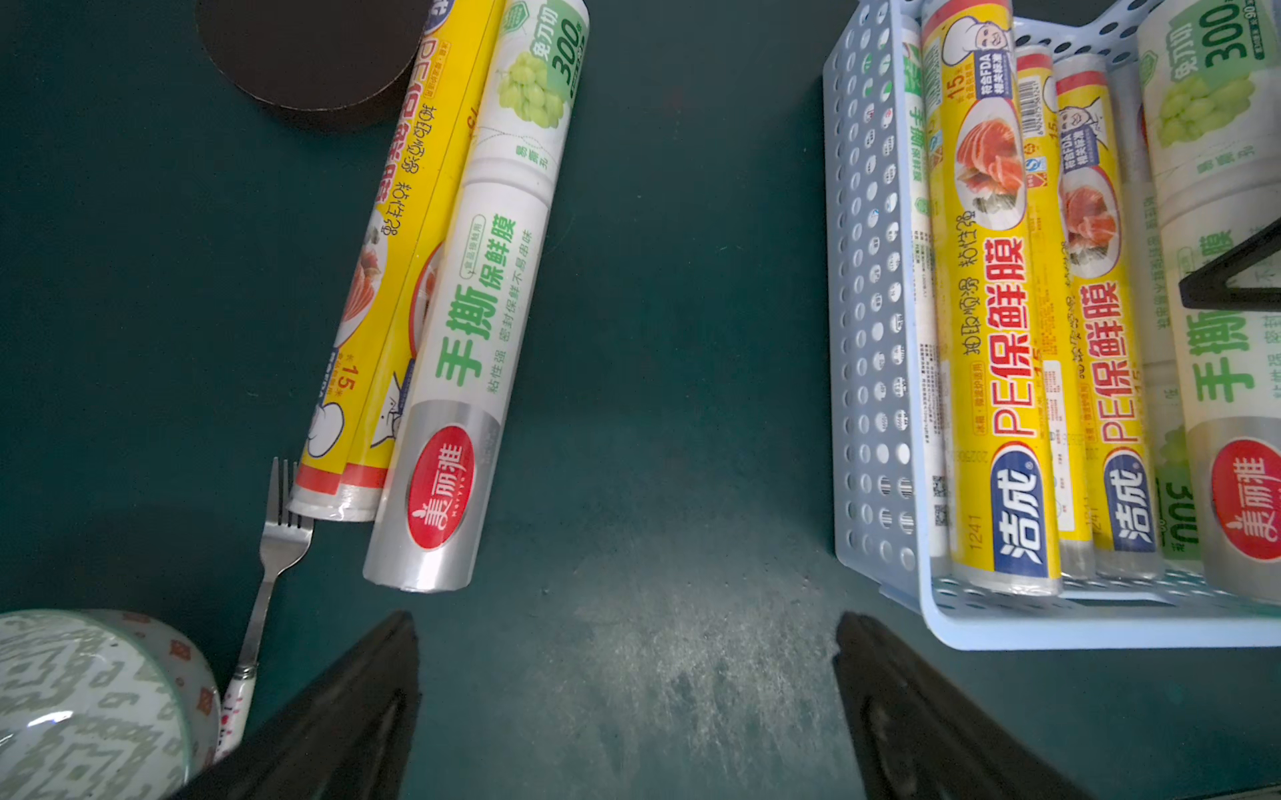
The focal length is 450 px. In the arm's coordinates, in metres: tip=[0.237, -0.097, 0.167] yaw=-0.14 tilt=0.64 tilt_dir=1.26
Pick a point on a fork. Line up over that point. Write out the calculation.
Fork: pixel (287, 529)
Going straight down, the gripper lands at: (596, 533)
Error right in the picture ≈ -0.159 m
Error up in the picture ≈ 0.005 m
Picture right, in the arm's axes = (cos(yaw), sin(yaw)) = (cos(-0.14), sin(-0.14)) = (0.990, -0.140)
Picture up, in the arm's axes = (-sin(yaw), cos(yaw)) = (0.140, 0.990)
Move = error right × picture right + error up × picture up = -0.159 × (0.990, -0.140) + 0.005 × (0.140, 0.990) = (-0.157, 0.027) m
Target = tip + move = (0.237, -0.097) + (-0.157, 0.027) = (0.080, -0.070) m
Distance to move = √((-0.157)² + 0.027²) = 0.159 m
Lined up before the move (within 0.02 m)? 0.159 ≥ 0.02, so no
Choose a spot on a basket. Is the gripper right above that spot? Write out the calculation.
Basket: pixel (883, 321)
Going straight down, the gripper lands at: (596, 533)
Error right in the picture ≈ 0.142 m
Error up in the picture ≈ 0.103 m
Picture right, in the arm's axes = (cos(yaw), sin(yaw)) = (cos(-0.14), sin(-0.14)) = (0.990, -0.140)
Picture up, in the arm's axes = (-sin(yaw), cos(yaw)) = (0.140, 0.990)
Move = error right × picture right + error up × picture up = 0.142 × (0.990, -0.140) + 0.103 × (0.140, 0.990) = (0.155, 0.082) m
Target = tip + move = (0.237, -0.097) + (0.155, 0.082) = (0.392, -0.015) m
Distance to move = √(0.155² + 0.082²) = 0.175 m
Lined up (within 0.02 m)? 0.175 ≥ 0.02, so no
